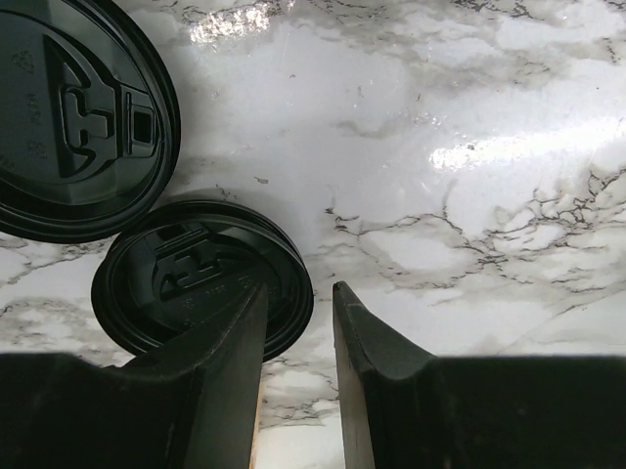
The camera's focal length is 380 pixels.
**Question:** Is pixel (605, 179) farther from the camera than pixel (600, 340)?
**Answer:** Nope.

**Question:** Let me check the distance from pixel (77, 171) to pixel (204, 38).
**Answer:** 7.0 cm.

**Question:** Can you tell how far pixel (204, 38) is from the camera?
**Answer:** 14.2 cm.

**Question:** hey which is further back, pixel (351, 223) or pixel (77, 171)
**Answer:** Pixel (351, 223).

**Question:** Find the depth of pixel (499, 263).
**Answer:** 19.1 cm.

